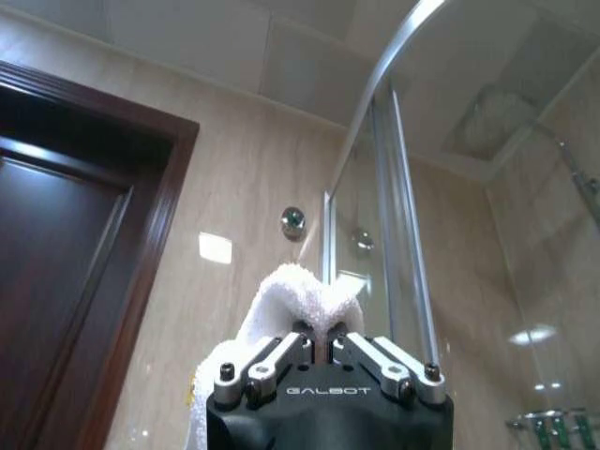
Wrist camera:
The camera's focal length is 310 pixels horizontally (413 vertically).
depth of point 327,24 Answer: approximately 111.3 centimeters
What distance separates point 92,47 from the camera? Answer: approximately 119.9 centimeters
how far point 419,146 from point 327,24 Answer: approximately 58.6 centimeters
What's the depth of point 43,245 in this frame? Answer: approximately 93.3 centimeters
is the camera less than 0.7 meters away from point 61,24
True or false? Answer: false
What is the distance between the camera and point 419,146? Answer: approximately 138.0 centimeters
